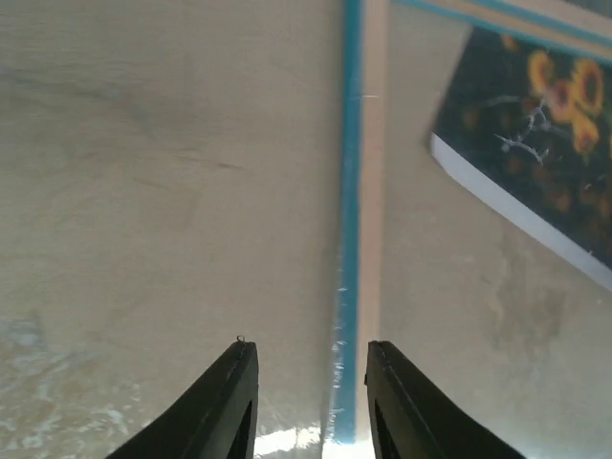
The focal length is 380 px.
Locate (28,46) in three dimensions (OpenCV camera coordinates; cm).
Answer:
(-11.0, -7.2, 14.5)

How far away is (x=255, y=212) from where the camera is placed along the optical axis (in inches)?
7.29

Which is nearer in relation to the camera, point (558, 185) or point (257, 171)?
point (257, 171)

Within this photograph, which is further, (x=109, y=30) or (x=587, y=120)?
(x=587, y=120)

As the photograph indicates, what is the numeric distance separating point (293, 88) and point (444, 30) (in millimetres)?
111

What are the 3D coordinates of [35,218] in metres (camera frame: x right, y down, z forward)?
(-0.109, -0.005, 0.149)

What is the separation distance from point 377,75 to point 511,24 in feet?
0.389

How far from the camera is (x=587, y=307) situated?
300 millimetres

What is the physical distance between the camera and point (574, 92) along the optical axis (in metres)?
0.281

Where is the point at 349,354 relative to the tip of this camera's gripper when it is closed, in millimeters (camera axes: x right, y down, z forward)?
(22, 36, 116)

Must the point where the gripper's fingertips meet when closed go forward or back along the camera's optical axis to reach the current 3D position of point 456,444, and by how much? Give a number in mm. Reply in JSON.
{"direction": "back", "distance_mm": 43}

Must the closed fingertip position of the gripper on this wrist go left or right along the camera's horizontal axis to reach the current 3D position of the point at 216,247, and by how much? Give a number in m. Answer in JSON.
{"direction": "left", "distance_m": 0.045}

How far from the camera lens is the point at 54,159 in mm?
150

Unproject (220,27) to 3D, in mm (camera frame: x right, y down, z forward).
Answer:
(-41, -96, 174)

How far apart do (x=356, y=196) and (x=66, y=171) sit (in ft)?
0.452

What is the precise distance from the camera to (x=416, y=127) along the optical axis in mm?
222

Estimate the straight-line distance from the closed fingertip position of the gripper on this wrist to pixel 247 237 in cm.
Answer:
9.9

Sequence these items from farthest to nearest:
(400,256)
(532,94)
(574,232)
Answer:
1. (574,232)
2. (532,94)
3. (400,256)

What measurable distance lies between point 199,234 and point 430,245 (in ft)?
0.456

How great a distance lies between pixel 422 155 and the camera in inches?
8.85

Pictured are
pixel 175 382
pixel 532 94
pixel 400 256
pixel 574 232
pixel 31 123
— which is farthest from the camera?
pixel 574 232

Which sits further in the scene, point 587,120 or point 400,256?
point 587,120

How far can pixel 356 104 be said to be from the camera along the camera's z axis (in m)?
0.205

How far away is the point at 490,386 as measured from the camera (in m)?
0.258

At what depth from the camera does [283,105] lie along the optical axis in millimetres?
188

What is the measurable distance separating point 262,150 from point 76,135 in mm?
80

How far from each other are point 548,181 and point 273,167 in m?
0.213
